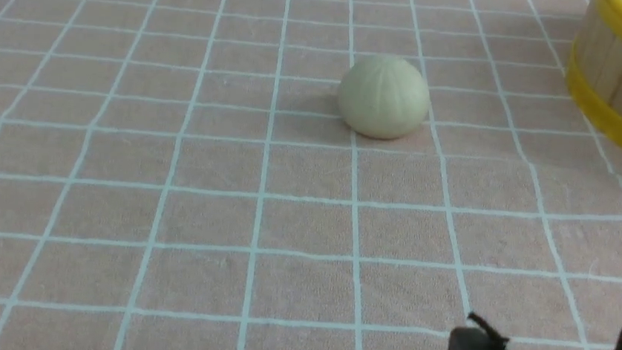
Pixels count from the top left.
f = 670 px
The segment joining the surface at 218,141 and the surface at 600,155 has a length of 8.5 inches.
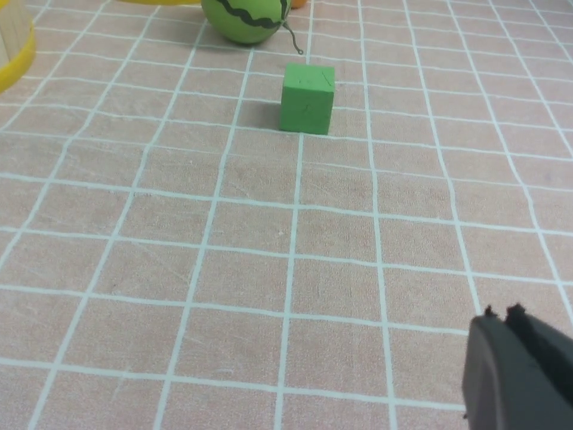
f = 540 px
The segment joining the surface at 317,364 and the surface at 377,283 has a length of 2.4 inches.
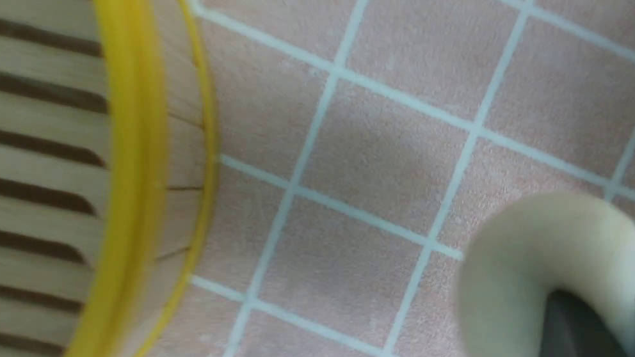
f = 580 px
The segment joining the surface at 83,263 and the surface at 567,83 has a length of 6.7 inches.
